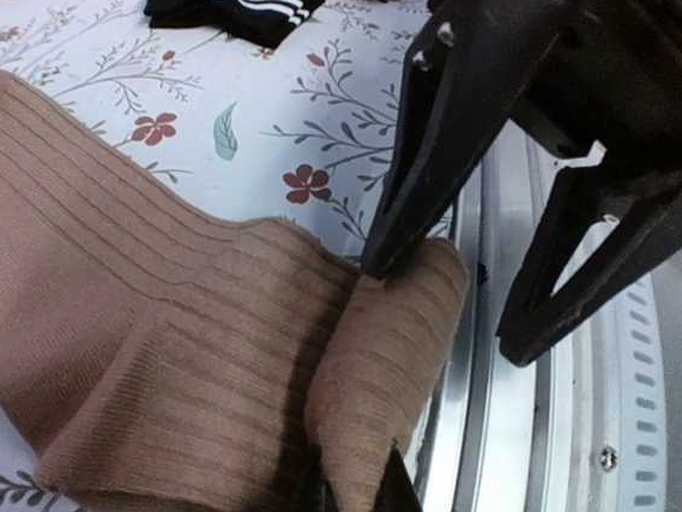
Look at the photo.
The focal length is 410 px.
Checking: how far is point (109, 383) from point (656, 248)?
1) 143 millimetres
2) 43 millimetres
3) 79 millimetres
1) 143 millimetres

Camera-to-point (656, 248) range?
1) 47 millimetres
2) 85 millimetres
2) 85 millimetres

Guess how far point (332, 485) is from the lens.
1) 42 millimetres
2) 73 millimetres
2) 73 millimetres

